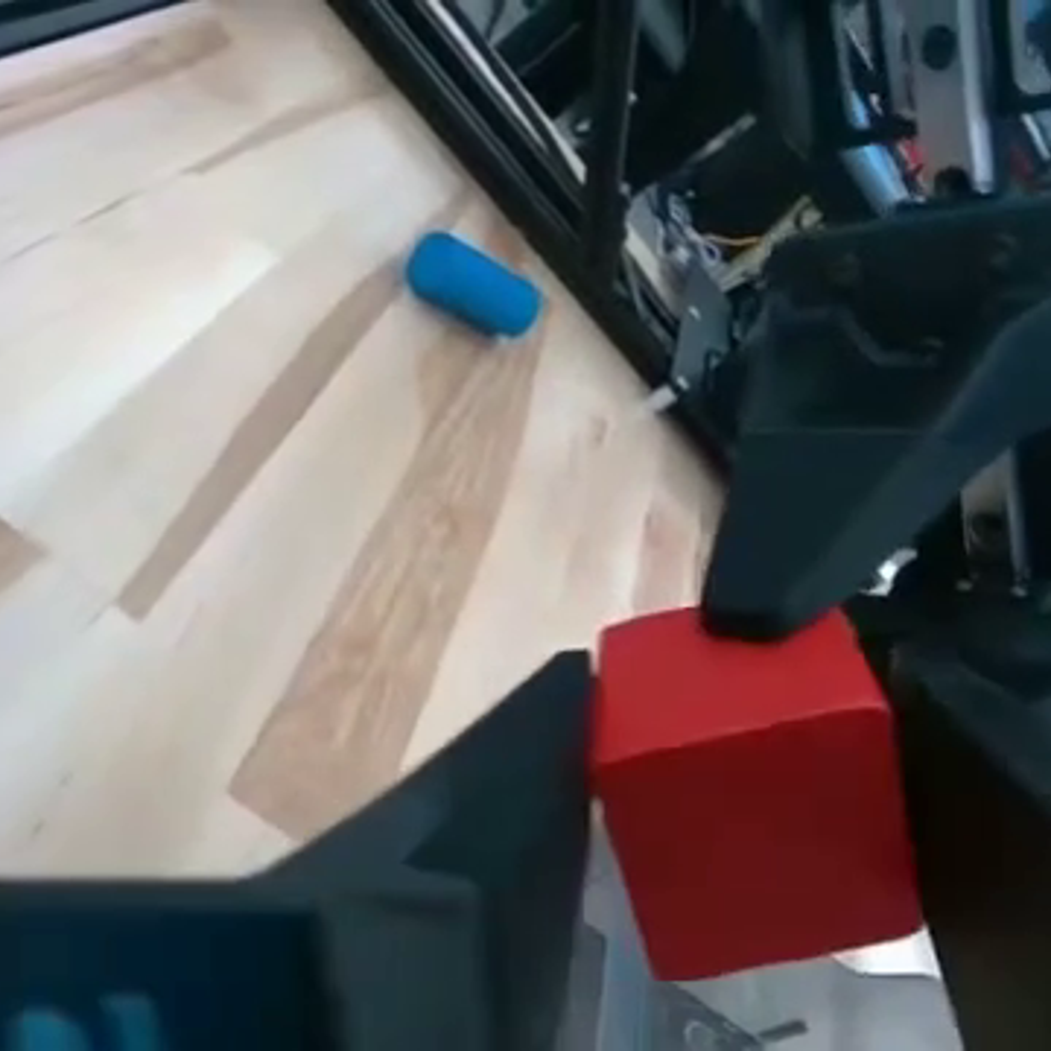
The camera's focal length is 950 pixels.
### Scanning the photo from top to bottom, do you reach the blue block at (459, 278) after the red block at (742, 734)?
no

### If the image is covered over from the bottom upward, is the blue block at (459, 278) hidden before the red block at (742, 734)?
no

### If you traced a finger across the picture starting from its left side, would it hit the red block at (742, 734) after the blue block at (459, 278)?
yes

### If a lamp at the camera lit two equally pale objects, which would get less light, the red block at (742, 734) or the blue block at (459, 278)?
the blue block

### Which vertical line of a 3x3 composition grid lies closer to the red block at (742, 734): right or left?
right

